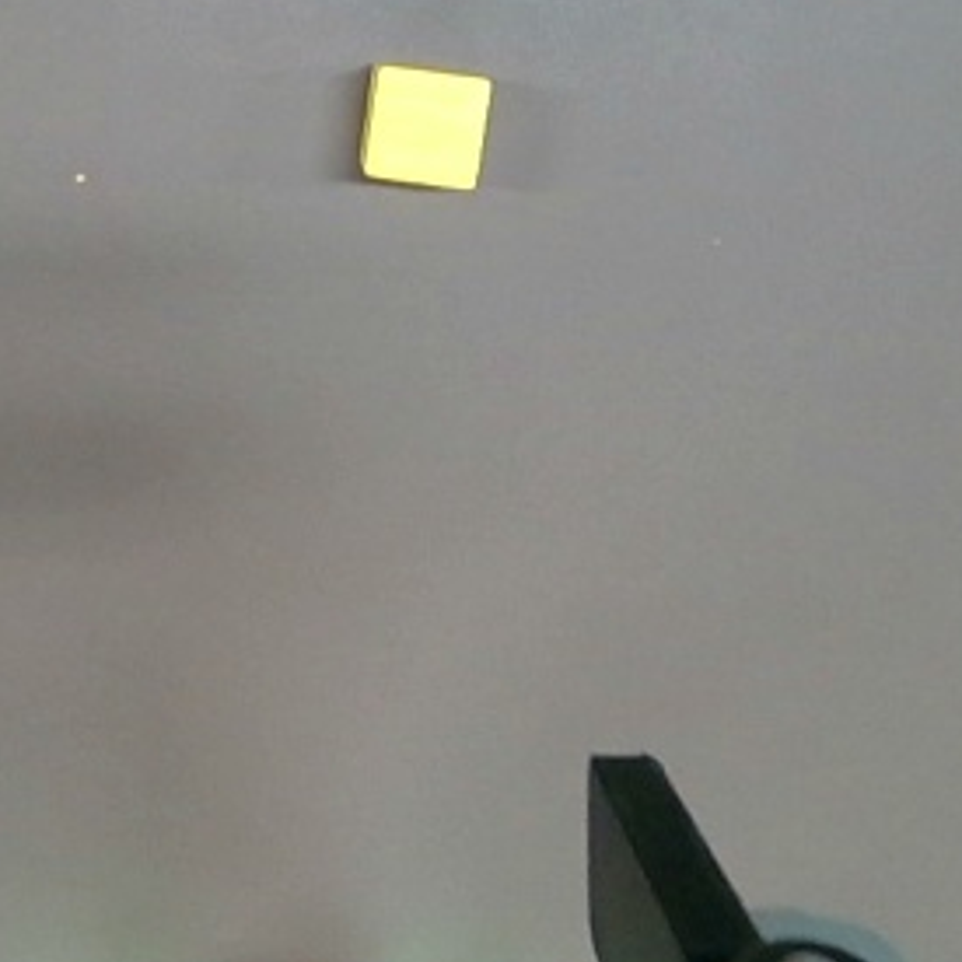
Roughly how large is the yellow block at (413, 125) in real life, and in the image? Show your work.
Real size ≈ 5.2 cm
Edge pixels: (364, 119), (482, 135)
Size in pixels = √((482 - 364)² + (135 - 119)²) = 119 px
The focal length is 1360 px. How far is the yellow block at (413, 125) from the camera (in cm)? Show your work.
Depth = focal length × real size / size in pixels = 1360 × 5.2 / 119 = 59.4 cm
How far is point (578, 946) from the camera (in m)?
0.715
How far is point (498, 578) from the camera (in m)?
0.676
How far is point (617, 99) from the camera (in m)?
0.630
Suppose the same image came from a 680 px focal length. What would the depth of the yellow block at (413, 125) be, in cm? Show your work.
Depth = focal length × real size / size in pixels = 680 × 5.2 / 119 = 29.7 cm
